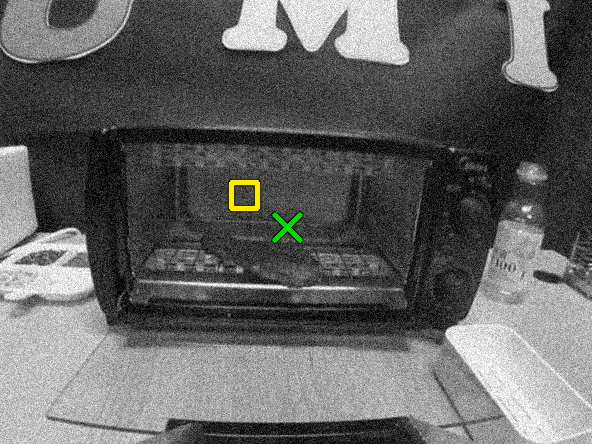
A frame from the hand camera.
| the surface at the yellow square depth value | 51cm |
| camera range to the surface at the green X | 52cm |
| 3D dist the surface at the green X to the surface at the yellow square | 7cm |
